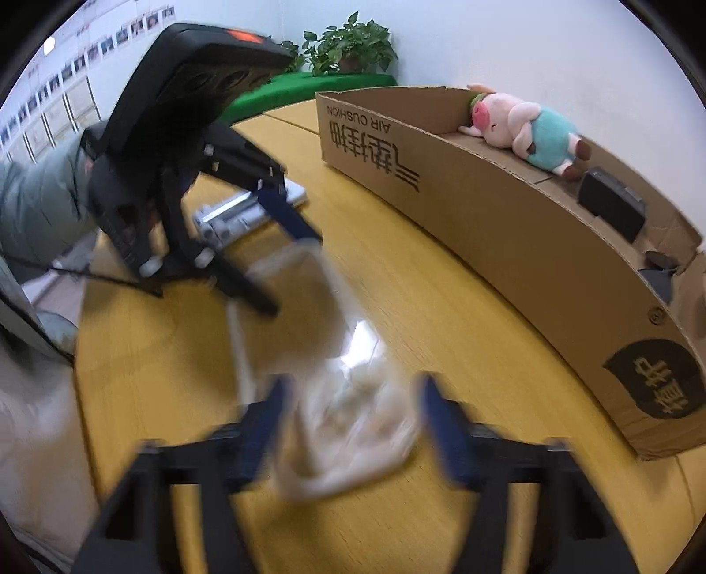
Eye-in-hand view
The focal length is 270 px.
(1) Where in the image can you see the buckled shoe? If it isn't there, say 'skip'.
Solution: skip
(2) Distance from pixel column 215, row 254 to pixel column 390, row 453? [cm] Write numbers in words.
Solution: Fourteen centimetres.
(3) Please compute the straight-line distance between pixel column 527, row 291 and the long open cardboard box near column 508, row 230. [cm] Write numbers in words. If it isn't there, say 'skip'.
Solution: Four centimetres.
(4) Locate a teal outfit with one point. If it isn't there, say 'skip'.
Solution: column 553, row 141
